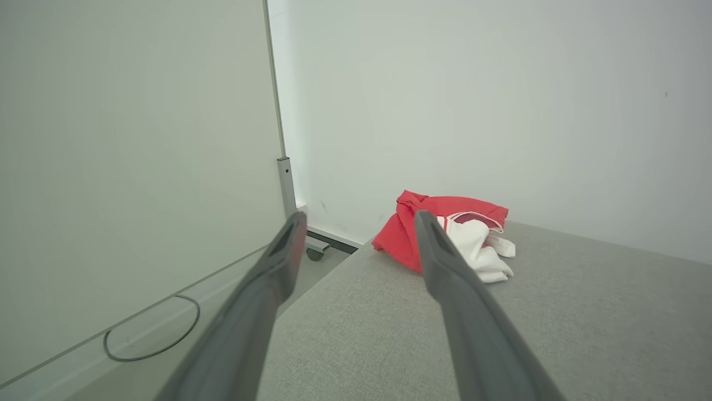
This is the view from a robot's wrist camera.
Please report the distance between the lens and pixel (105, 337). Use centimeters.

66.8 cm, roughly.

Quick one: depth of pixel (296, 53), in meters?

0.901 m or so.

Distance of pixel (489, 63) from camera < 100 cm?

Yes.

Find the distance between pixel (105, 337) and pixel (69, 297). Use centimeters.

It's about 17.3 cm.

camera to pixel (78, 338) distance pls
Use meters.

About 0.588 m.

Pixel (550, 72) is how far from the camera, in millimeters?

Roughly 548 mm.

